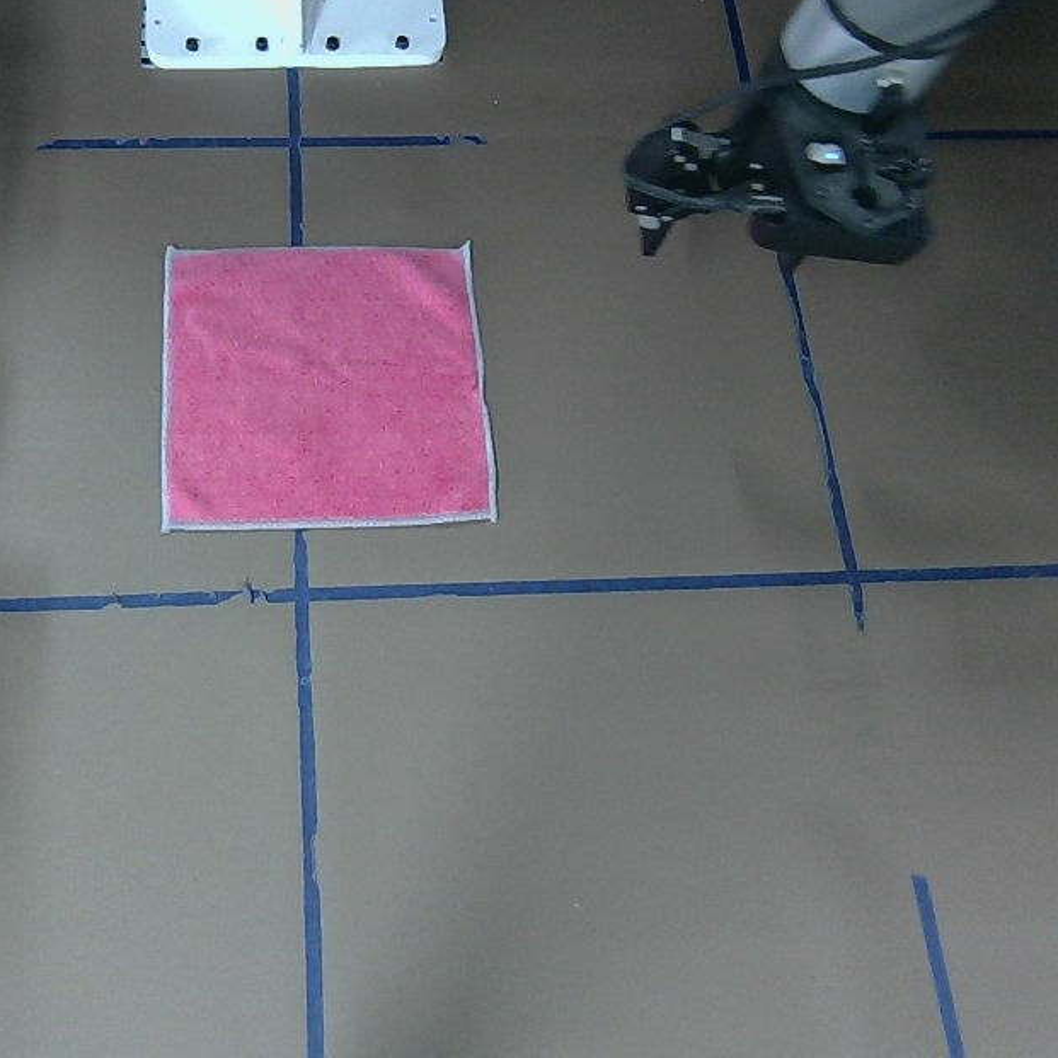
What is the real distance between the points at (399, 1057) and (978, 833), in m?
0.410
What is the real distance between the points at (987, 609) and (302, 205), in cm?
60.7
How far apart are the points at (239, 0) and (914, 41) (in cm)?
66.1
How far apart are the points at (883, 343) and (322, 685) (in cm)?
52.3
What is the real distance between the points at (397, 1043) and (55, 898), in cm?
23.3
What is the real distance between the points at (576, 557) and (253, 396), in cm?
27.0
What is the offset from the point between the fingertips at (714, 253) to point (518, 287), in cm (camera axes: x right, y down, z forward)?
-10.2, -0.7, 19.9
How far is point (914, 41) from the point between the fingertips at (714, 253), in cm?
22.9
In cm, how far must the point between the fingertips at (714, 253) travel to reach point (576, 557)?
23.8
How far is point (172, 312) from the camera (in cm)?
92.1
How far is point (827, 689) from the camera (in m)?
0.823
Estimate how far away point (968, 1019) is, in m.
0.739
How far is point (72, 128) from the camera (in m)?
0.991
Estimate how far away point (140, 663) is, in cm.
81.0
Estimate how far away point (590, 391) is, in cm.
91.4
